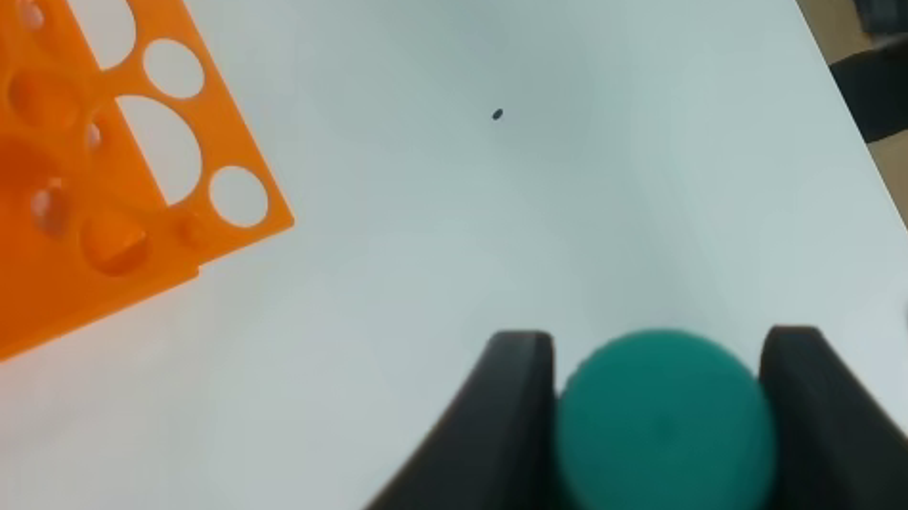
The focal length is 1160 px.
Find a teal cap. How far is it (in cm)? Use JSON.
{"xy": [664, 440], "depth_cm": 10.3}
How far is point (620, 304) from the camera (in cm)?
47.2
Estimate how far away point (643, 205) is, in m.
0.509
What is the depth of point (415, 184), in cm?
40.8
